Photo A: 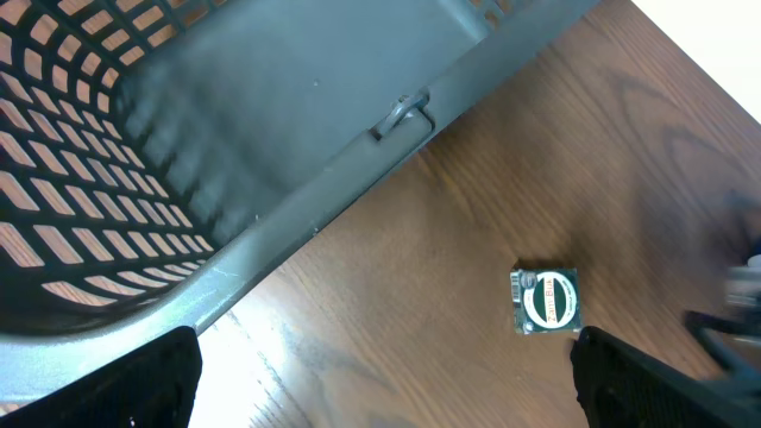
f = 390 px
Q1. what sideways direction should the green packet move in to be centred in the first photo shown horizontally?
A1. left

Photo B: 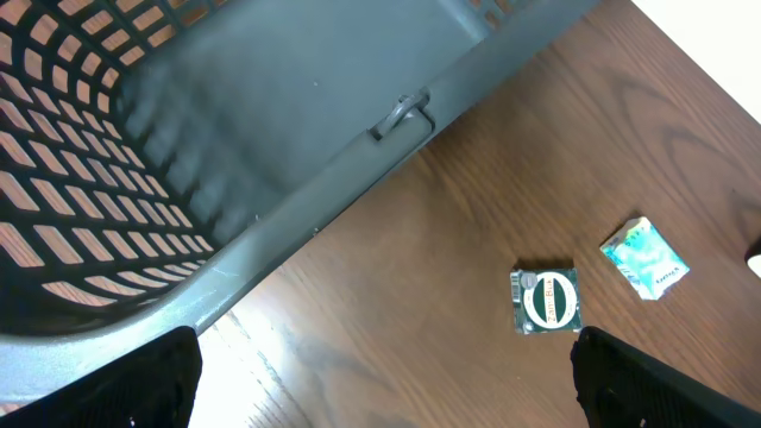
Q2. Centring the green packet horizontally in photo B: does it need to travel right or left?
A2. left

